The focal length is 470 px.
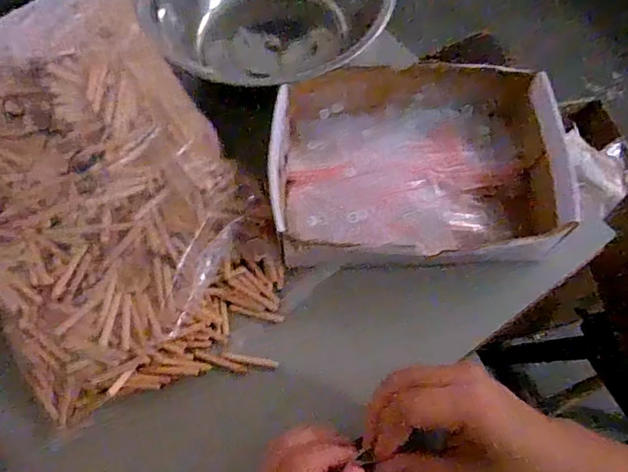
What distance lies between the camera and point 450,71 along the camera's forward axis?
1.514ft

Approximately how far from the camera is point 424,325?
0.409 m

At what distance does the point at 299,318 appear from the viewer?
0.406m

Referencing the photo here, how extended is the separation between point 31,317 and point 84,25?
243 mm

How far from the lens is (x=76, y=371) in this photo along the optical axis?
352mm

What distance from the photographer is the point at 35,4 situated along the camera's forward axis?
39.9cm

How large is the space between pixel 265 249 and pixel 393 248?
4.46 inches

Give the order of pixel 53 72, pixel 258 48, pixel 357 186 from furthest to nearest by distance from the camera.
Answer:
pixel 258 48
pixel 357 186
pixel 53 72

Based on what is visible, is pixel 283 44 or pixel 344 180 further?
pixel 283 44

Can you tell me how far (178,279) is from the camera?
1.288ft

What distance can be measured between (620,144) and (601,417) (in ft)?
1.432

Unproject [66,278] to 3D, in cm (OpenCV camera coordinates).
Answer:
(-19.9, 3.5, 36.0)

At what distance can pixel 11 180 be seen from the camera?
1.151ft

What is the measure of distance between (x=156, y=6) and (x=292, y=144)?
0.680 feet

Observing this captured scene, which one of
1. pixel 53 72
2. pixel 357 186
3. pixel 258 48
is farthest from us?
pixel 258 48

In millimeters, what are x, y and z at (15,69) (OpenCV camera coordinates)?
(-229, -126, 355)

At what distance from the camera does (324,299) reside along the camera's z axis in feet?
1.350

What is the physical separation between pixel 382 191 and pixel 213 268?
0.167m

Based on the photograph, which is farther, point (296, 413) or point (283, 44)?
point (283, 44)

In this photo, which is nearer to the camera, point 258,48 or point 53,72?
point 53,72

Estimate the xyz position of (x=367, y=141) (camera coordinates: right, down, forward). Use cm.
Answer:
(4.9, -8.8, 46.1)

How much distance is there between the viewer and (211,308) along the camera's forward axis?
39.4 cm

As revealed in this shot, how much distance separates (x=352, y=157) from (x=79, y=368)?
11.93 inches
